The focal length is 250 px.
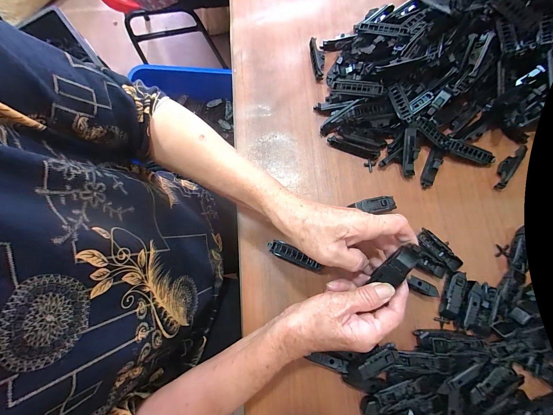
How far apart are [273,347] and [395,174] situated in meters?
0.308

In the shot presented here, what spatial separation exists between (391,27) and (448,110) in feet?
0.520

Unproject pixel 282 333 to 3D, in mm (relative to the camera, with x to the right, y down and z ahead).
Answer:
(6, 121, 239)

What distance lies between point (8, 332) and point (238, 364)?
178 mm

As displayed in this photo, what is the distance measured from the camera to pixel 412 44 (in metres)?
0.387

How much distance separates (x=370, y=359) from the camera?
302mm

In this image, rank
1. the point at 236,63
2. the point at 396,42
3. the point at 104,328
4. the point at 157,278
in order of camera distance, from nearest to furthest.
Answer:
the point at 104,328, the point at 157,278, the point at 396,42, the point at 236,63

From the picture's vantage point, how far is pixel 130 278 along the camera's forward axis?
0.261 m

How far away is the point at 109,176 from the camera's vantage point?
0.827ft

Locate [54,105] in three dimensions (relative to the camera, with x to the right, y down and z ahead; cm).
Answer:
(-17.7, -8.2, 20.0)

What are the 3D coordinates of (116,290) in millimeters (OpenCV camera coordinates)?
(-156, 81, 245)

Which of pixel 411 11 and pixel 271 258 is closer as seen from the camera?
pixel 271 258

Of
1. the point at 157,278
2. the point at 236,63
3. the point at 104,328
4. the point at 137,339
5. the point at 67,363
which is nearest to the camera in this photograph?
the point at 67,363

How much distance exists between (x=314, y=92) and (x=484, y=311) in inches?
16.10

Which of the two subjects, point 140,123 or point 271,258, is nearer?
point 140,123

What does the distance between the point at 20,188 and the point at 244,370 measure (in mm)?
238

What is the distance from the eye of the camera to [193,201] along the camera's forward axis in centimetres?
44.2

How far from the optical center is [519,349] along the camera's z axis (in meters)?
0.306

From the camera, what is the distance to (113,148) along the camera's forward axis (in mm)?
271

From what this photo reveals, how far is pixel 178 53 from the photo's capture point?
1176 mm

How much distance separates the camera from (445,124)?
40.0 centimetres

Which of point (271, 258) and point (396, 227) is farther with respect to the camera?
point (271, 258)

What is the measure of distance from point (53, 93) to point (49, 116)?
1.9 centimetres
